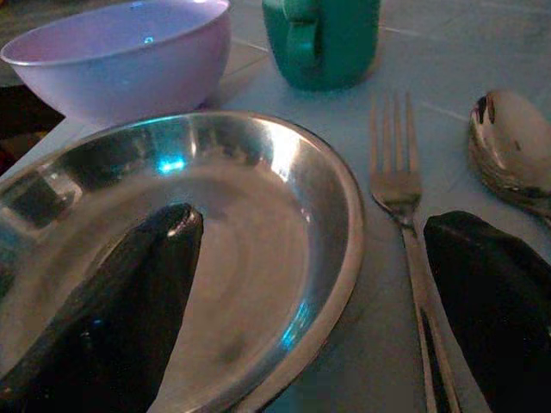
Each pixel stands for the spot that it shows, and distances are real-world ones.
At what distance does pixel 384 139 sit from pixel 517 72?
0.123m

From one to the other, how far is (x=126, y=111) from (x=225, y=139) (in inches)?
2.55

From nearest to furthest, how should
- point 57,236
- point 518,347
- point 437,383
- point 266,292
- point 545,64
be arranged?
point 518,347 < point 437,383 < point 266,292 < point 57,236 < point 545,64

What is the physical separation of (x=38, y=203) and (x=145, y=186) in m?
0.049

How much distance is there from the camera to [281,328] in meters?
0.118

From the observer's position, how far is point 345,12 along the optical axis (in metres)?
0.191

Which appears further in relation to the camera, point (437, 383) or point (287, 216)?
point (287, 216)

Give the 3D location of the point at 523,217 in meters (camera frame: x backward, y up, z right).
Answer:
(-0.136, -0.006, 0.098)

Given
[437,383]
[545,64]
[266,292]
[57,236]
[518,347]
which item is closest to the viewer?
[518,347]

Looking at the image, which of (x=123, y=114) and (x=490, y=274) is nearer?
(x=490, y=274)

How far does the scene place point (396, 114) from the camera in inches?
8.03

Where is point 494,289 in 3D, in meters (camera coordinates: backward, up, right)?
(-0.068, -0.017, 0.043)

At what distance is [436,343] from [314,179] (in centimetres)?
7.4

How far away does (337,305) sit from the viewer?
0.090m

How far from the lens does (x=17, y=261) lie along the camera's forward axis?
0.491ft

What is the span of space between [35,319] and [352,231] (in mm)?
130

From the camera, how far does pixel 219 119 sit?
0.171 metres

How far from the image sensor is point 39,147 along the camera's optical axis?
238 millimetres

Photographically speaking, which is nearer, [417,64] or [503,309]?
[503,309]

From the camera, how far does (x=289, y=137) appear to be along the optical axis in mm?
154

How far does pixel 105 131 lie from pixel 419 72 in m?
0.209

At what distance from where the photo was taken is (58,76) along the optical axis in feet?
0.555

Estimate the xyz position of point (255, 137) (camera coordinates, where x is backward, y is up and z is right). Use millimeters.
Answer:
(-166, 32, -10)
